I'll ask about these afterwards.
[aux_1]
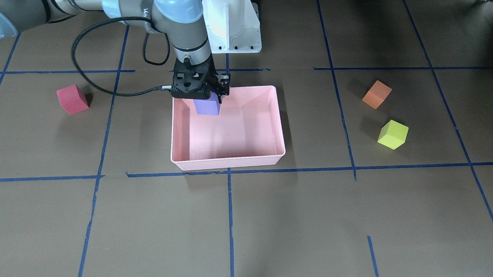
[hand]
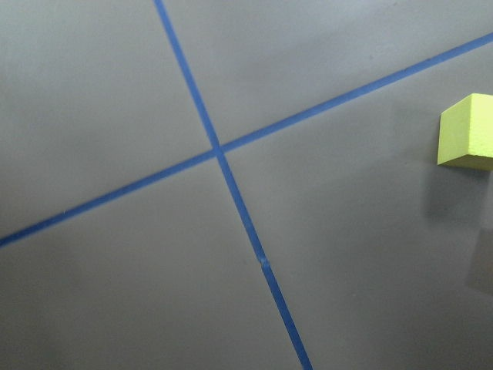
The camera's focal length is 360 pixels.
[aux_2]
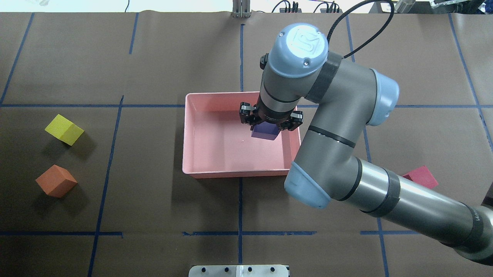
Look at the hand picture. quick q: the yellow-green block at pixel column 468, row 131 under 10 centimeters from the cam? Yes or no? No
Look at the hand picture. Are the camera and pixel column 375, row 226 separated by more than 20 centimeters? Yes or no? Yes
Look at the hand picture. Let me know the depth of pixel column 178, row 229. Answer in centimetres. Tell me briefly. Looks like 40 centimeters.
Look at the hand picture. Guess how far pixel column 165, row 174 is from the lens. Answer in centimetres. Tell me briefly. That's 41 centimeters.
